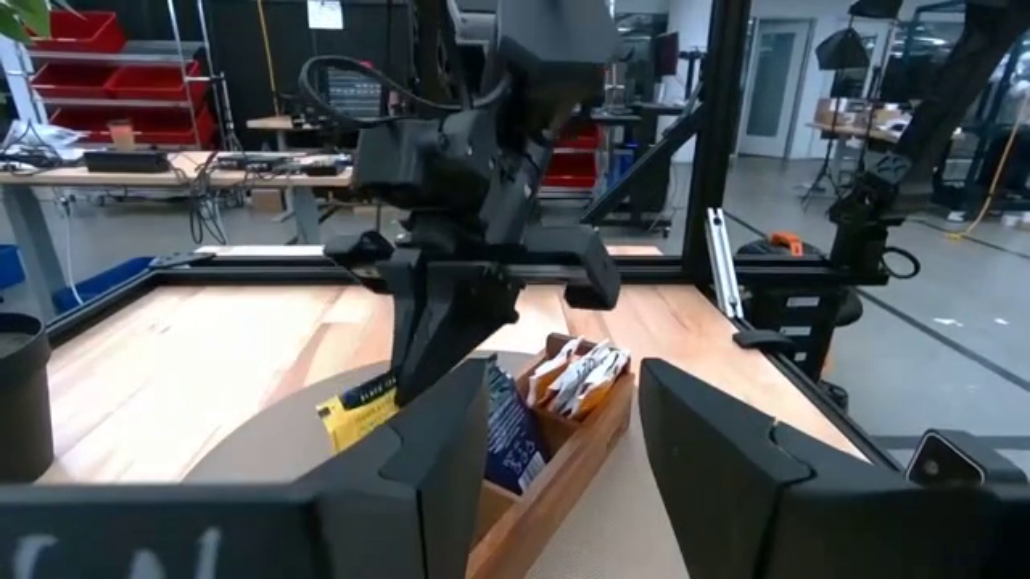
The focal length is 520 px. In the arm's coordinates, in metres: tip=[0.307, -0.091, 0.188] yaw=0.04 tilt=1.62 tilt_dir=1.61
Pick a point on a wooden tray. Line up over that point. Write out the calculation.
Wooden tray: pixel (520, 520)
Where the gripper would land: below the image
Error right in the image ≈ -0.001 m
Error up in the image ≈ 0.119 m
Image right, in the arm's axes = (cos(yaw), sin(yaw)) = (cos(0.04), sin(0.04)) = (0.999, 0.040)
Image up, in the arm's axes = (-sin(yaw), cos(yaw)) = (-0.040, 0.999)
Move = error right × image right + error up × image up = -0.001 × (0.999, 0.040) + 0.119 × (-0.040, 0.999) = (-0.006, 0.119) m
Target = tip + move = (0.307, -0.091) + (-0.006, 0.119) = (0.301, 0.028) m
Distance to move = √((-0.006)² + 0.119²) = 0.119 m
Lined up before moving (within 0.02 m)? 0.119 ≥ 0.02, so no
